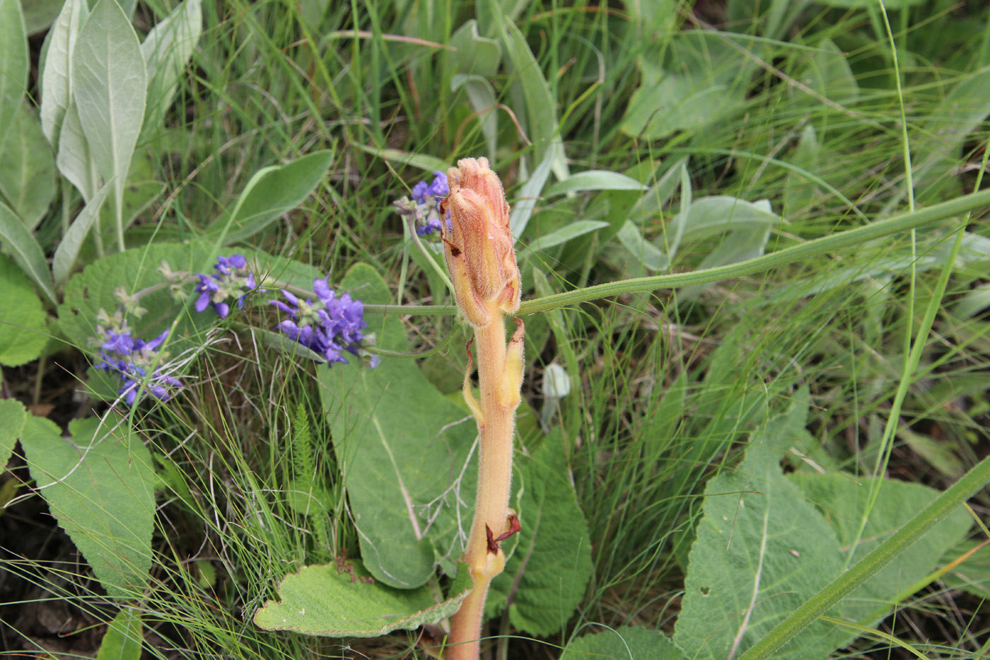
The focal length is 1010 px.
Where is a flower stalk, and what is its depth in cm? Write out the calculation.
Pixel: (496, 373)
Endpoints: (476, 658), (484, 158)
Size in the image = sqrt((484 - 476)^2 + (658 - 158)^2) = 500 px
Physical size: about 12.7 cm
Distance from the camera = focal length * physical size / size in the image = 1010 * 12.7 / 500 = 25.7 cm
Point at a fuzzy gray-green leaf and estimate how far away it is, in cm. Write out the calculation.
Pixel: (356, 603)
Endpoints: (254, 615), (468, 593)
Size in the image = sqrt((468 - 254)^2 + (615 - 593)^2) = 215 px
Physical size: about 6.0 cm
Distance from the camera = focal length * physical size / size in the image = 1010 * 6.0 / 215 = 28.2 cm
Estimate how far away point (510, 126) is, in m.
0.430
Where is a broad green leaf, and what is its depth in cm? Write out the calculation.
Pixel: (400, 452)
Endpoints: (358, 264), (423, 583)
Size in the image = sqrt((423 - 358)^2 + (583 - 264)^2) = 326 px
Physical size: about 10.5 cm
Distance from the camera = focal length * physical size / size in the image = 1010 * 10.5 / 326 = 32.5 cm
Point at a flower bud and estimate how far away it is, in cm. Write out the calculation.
Pixel: (480, 244)
Endpoints: (468, 158), (488, 323)
Size in the image = sqrt((488 - 468)^2 + (323 - 158)^2) = 166 px
Physical size: about 4.0 cm
Distance from the camera = focal length * physical size / size in the image = 1010 * 4.0 / 166 = 24.3 cm
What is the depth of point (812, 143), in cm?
41.9
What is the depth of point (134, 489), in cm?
29.4
